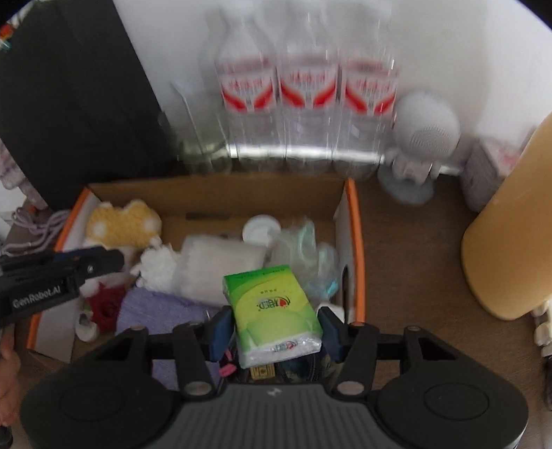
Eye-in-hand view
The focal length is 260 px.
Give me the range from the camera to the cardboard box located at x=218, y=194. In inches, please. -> 10.8 in.
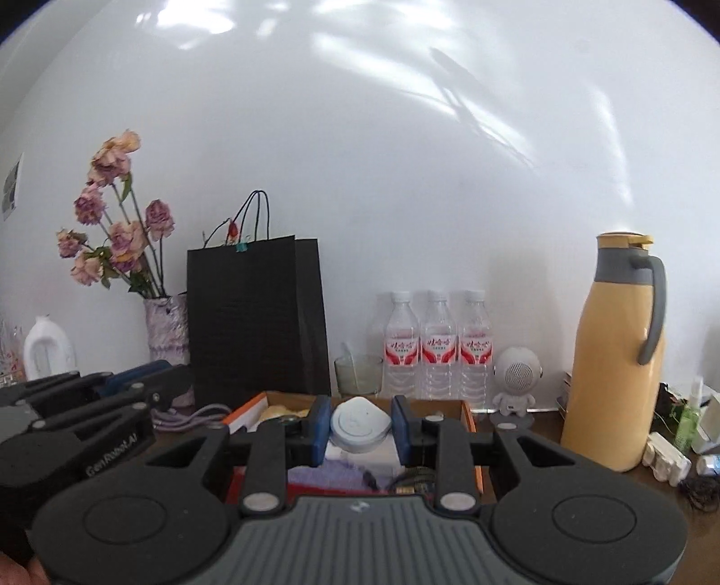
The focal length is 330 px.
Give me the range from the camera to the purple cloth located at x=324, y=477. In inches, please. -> 14.9 in.
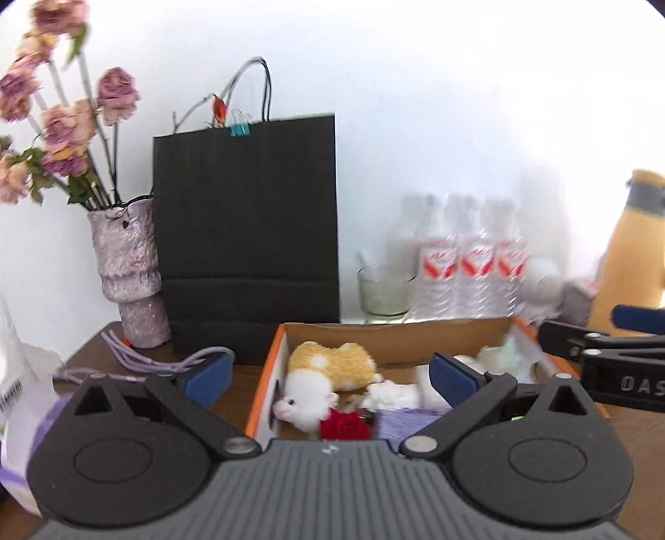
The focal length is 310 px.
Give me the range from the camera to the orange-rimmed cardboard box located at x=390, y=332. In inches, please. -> 15.5 in.
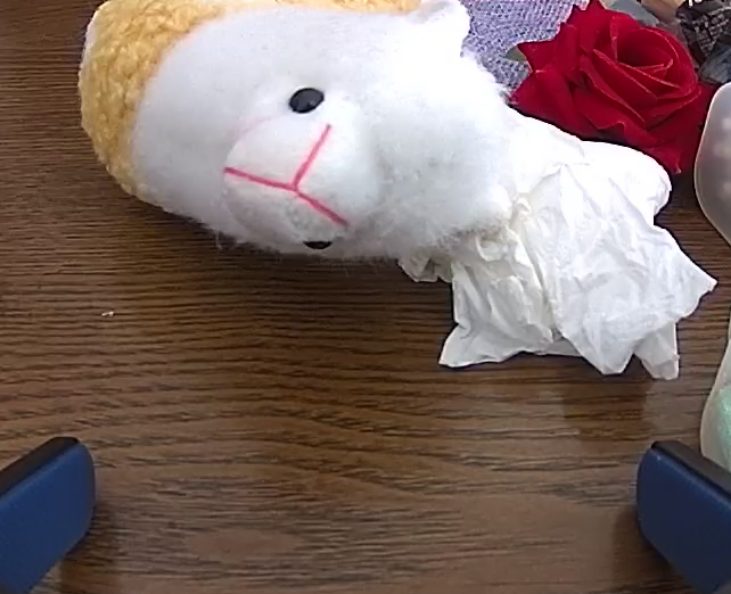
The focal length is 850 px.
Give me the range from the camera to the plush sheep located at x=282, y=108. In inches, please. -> 6.0 in.
